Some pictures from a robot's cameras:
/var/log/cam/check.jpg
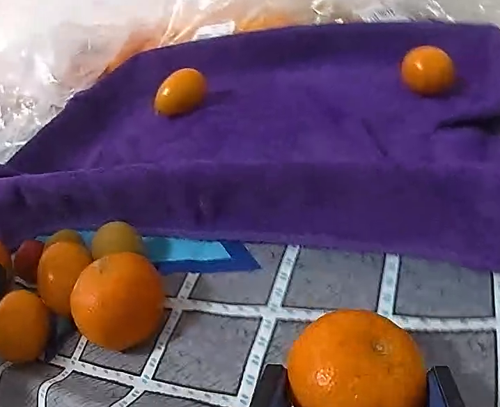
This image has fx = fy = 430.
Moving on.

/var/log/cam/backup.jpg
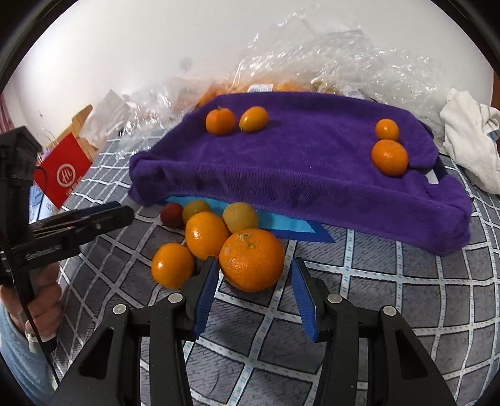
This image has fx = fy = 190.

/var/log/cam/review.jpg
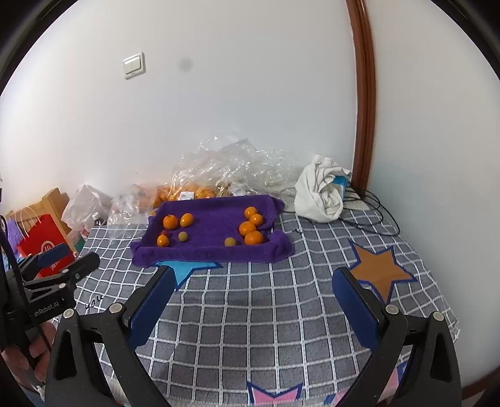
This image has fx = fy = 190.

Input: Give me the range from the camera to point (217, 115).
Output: Approx. 57.3 cm.
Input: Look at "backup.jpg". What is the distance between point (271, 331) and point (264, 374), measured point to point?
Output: Approx. 2.8 cm.
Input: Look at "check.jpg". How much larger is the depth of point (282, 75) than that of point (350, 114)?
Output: Approx. 8.0 cm.
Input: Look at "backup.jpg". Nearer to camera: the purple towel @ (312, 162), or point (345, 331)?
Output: Point (345, 331).
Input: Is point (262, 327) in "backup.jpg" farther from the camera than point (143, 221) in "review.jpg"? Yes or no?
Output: No.
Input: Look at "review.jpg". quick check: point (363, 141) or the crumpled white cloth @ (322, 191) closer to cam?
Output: The crumpled white cloth @ (322, 191).
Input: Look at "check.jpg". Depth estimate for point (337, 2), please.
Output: Approx. 37.3 cm.
